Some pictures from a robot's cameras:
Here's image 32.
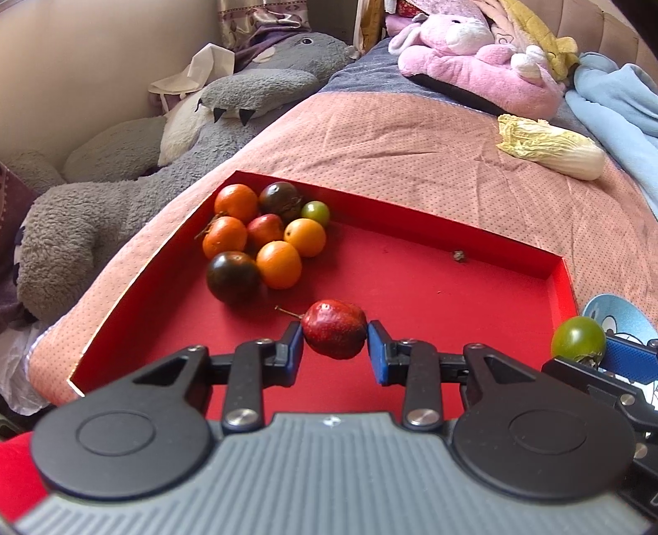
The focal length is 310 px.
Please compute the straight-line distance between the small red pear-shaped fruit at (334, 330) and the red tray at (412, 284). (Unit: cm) Somewhere around 12.8 centimeters.
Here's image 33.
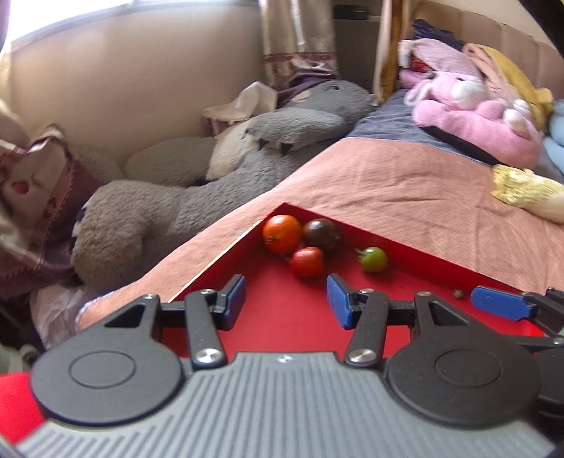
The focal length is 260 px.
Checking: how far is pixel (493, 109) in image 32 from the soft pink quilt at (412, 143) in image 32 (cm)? 24.6 centimeters
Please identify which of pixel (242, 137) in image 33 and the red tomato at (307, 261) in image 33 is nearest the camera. the red tomato at (307, 261) in image 33
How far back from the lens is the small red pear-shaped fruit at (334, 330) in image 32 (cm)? Around 13.6 centimeters.
